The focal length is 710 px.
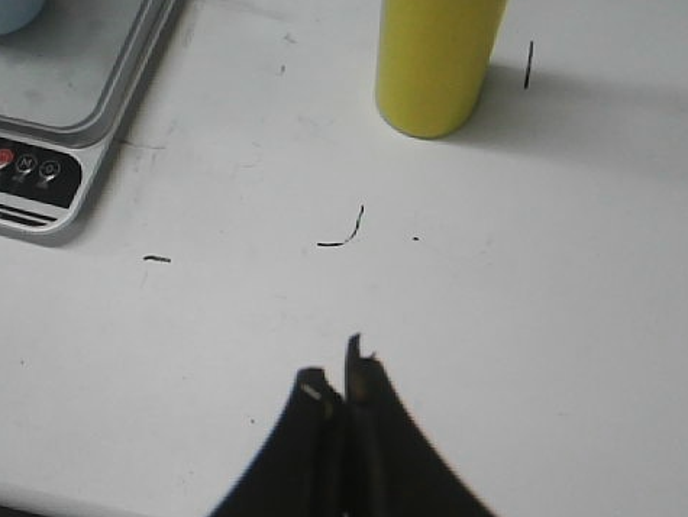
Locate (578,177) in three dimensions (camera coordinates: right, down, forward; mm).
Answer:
(140, -49, 428)

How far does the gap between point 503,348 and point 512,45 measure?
8.03 inches

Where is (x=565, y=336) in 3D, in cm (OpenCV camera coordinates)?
(11.9, 4.2, 39.0)

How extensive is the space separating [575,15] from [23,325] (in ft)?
1.288

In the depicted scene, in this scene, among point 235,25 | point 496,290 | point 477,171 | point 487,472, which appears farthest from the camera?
point 235,25

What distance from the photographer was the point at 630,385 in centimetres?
37.9

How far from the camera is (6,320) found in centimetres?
38.9

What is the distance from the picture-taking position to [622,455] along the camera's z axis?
1.200ft

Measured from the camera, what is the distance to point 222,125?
43.8 cm

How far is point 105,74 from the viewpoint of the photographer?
0.407 m

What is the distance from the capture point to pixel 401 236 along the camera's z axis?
0.413m

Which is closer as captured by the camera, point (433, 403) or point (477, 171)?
point (433, 403)

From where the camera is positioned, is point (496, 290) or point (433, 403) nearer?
point (433, 403)

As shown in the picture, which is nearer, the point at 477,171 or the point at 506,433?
the point at 506,433

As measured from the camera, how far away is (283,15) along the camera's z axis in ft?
1.549

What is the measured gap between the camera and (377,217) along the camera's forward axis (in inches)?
16.43

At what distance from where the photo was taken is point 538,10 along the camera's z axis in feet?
1.559

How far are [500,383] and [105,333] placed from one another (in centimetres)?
21.3

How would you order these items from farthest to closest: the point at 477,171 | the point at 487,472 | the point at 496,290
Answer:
the point at 477,171
the point at 496,290
the point at 487,472

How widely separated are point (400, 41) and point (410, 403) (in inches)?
7.38

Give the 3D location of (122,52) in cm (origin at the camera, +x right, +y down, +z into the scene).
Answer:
(-13.0, -12.1, 41.3)

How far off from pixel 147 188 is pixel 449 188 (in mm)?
180

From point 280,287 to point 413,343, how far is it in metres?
0.080
